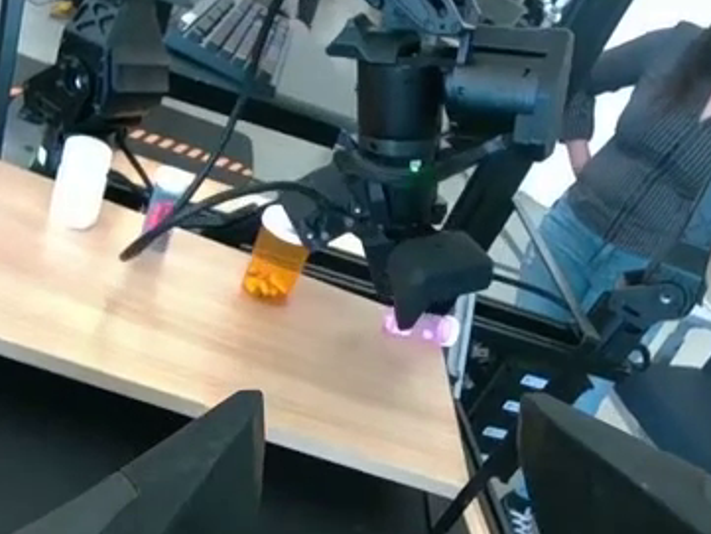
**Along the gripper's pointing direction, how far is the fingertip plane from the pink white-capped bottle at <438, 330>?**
About 0.407 m

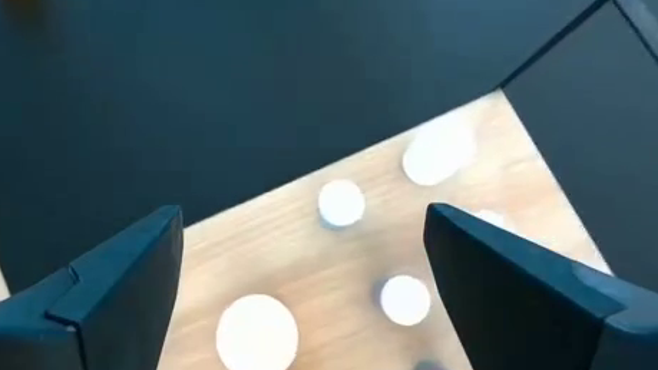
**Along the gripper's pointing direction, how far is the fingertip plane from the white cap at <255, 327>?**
About 0.114 m

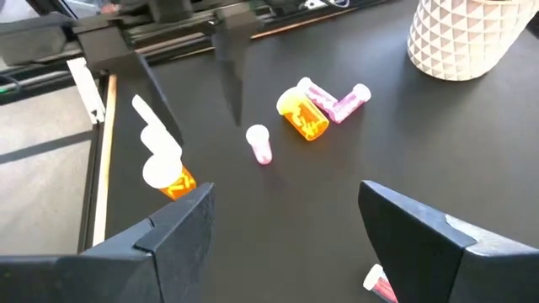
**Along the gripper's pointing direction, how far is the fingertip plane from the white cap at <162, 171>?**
About 0.195 m

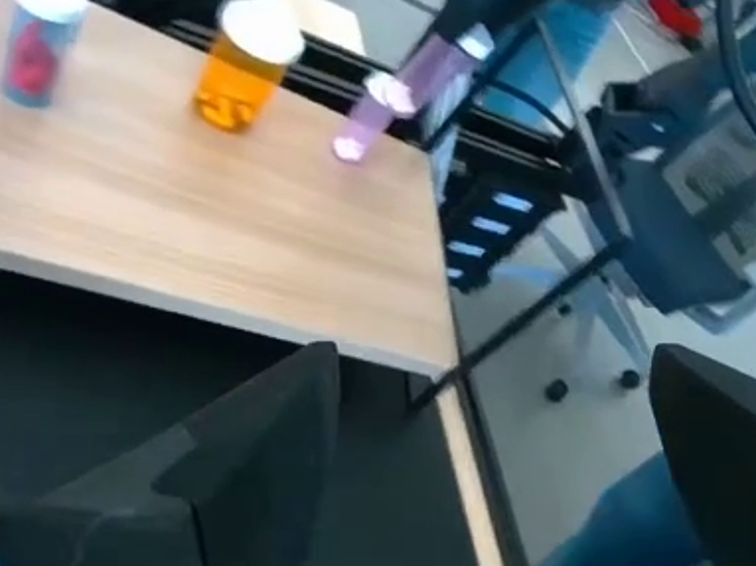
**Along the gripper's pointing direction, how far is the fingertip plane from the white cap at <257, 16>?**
About 0.285 m

